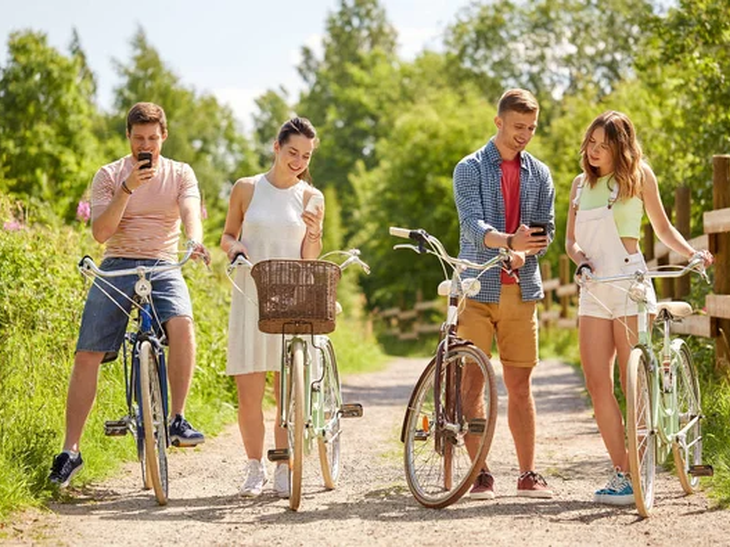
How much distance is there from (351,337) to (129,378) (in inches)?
609

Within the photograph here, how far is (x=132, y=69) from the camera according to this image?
2142 inches

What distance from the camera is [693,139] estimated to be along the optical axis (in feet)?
49.7

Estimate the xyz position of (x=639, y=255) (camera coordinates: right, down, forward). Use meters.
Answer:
(1.36, -0.09, 6.14)

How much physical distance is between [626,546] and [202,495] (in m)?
2.44

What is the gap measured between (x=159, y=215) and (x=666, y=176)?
1153cm

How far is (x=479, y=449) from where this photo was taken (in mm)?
5777

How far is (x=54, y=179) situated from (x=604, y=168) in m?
33.7

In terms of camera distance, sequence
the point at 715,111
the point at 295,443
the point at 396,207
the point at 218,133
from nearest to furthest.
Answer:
the point at 295,443 < the point at 715,111 < the point at 396,207 < the point at 218,133

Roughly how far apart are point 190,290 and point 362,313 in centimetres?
1971

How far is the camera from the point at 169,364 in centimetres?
646

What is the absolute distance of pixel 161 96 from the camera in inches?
2110

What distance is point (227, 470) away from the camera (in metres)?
7.48

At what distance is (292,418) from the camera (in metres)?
6.09

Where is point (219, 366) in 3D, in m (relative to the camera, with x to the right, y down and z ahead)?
(-1.24, 0.79, 10.64)

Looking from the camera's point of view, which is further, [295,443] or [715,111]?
[715,111]

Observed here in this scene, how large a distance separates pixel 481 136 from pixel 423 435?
28165 mm

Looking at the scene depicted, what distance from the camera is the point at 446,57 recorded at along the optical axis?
52.4m

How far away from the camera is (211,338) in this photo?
11.0 meters

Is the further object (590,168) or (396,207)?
(396,207)

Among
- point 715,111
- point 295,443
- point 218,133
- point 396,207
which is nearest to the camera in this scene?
point 295,443

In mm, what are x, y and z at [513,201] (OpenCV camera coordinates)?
(758, -368, 6353)

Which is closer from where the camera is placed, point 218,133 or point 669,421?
point 669,421
